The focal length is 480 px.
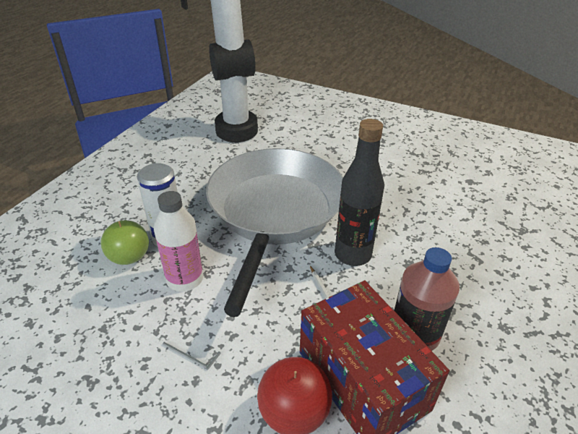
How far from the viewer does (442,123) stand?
3.527ft

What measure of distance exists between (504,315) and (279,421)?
0.365 m

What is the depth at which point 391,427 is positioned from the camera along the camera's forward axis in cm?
51.2

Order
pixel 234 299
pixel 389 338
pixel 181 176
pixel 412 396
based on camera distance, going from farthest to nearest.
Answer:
pixel 181 176 > pixel 234 299 > pixel 389 338 > pixel 412 396

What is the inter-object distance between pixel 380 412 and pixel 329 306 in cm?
13.7

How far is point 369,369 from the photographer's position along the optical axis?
0.503m

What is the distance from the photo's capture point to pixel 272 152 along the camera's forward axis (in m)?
0.903

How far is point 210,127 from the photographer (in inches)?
41.26

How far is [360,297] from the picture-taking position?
1.889 feet

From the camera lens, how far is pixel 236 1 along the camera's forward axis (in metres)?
0.865

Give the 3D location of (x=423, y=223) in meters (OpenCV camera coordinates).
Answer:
(0.229, 0.012, 0.814)

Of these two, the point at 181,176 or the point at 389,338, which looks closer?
the point at 389,338

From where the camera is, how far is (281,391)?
0.499 meters

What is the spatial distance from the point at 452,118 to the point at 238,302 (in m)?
0.746

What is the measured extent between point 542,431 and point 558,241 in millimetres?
350

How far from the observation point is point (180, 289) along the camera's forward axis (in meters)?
0.692

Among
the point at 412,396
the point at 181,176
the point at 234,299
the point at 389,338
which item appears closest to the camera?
the point at 412,396

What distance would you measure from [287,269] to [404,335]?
0.242 m

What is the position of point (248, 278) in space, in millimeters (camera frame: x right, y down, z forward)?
(-54, 81, 632)

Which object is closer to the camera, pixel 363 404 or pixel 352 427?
pixel 363 404

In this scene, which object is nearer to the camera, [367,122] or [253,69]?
[367,122]

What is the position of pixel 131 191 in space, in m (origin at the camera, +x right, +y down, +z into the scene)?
(-0.290, -0.047, 0.873)

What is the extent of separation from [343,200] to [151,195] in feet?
0.906
